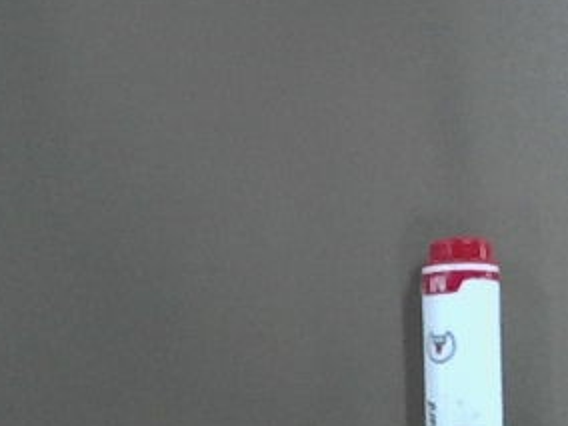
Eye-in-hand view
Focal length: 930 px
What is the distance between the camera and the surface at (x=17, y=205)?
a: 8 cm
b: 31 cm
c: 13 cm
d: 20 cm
d: 20 cm

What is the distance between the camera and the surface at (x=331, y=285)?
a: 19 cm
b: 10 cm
a: 19 cm

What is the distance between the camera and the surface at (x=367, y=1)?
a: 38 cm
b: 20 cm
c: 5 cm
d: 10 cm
b: 20 cm

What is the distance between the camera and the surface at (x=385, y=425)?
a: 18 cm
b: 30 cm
a: 18 cm

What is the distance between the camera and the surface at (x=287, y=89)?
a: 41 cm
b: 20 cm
b: 20 cm

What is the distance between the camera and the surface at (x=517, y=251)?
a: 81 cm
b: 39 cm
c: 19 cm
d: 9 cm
c: 19 cm

